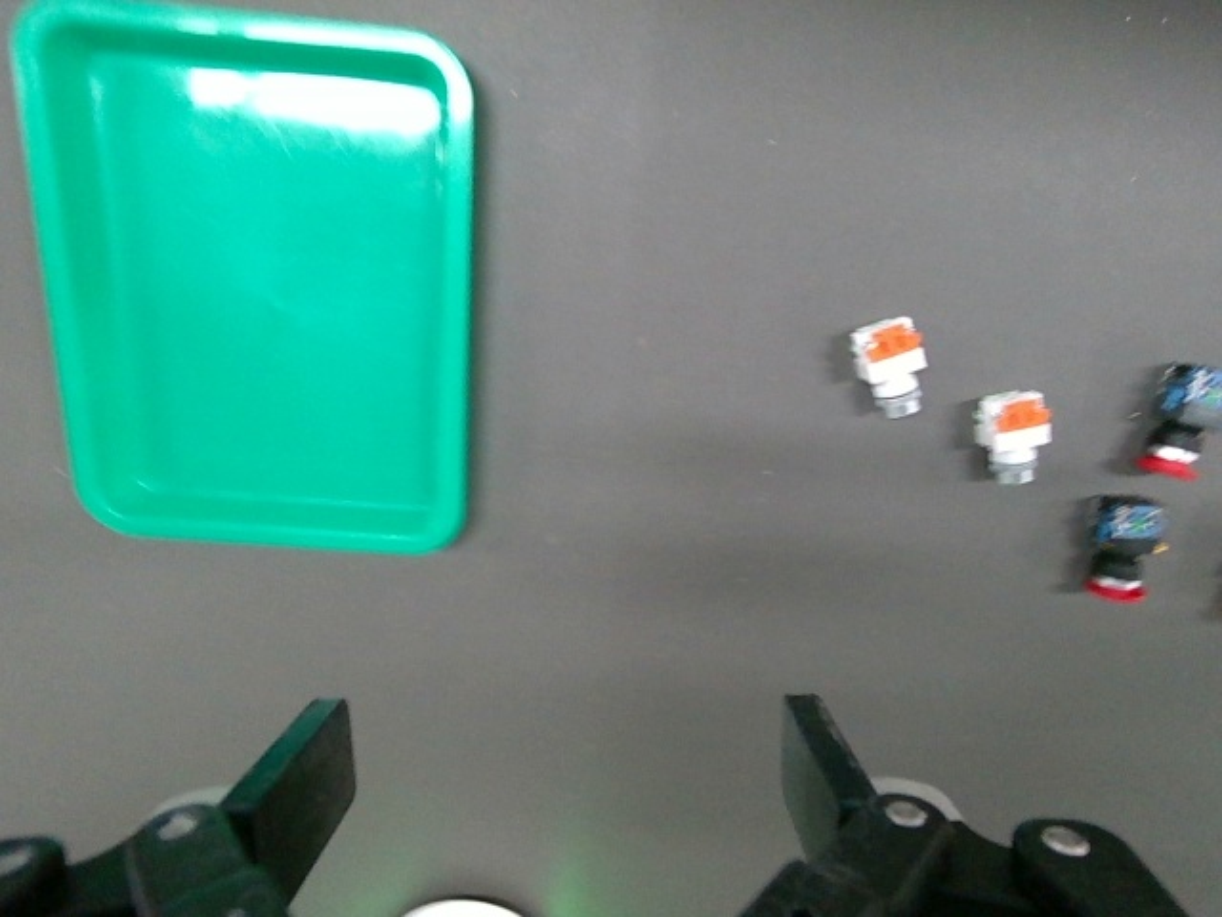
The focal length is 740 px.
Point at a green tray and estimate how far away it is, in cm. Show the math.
Location: (251, 285)
Opposite edges: (42, 272), (472, 280)
Apparent size = sqrt((472 - 42)**2 + (280 - 272)**2) = 430 px
True size ~ 26.9 cm
Depth = focal length * true size / apparent size = 740 * 26.9 / 430 = 46.3 cm
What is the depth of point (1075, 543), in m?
0.56
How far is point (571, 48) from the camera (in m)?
0.46
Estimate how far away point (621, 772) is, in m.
0.62
